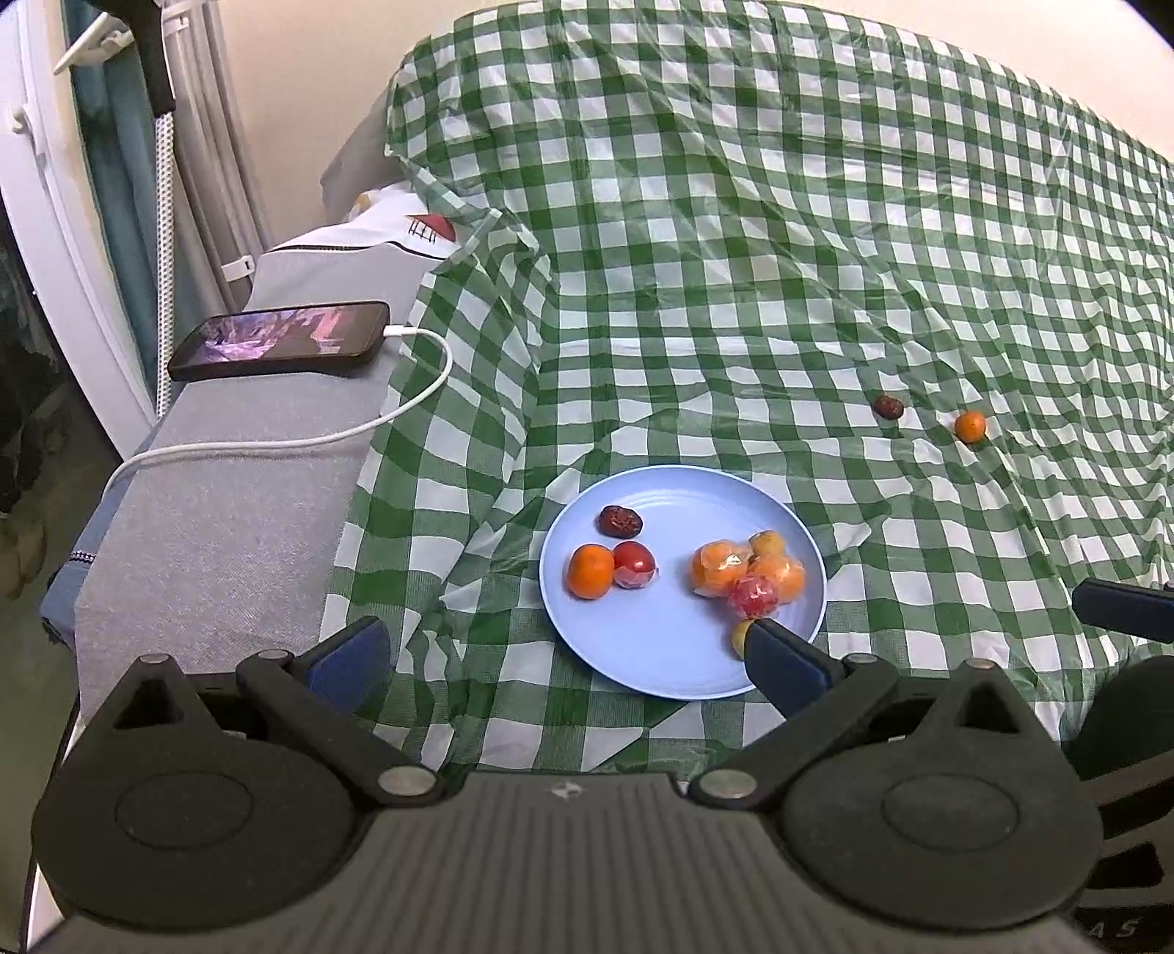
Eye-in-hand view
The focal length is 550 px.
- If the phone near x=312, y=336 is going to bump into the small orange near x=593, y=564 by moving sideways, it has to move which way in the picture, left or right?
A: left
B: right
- B
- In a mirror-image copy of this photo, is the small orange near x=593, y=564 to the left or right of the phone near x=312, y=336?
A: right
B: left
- B
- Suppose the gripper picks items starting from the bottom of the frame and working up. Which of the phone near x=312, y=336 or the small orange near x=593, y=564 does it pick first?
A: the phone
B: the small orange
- B
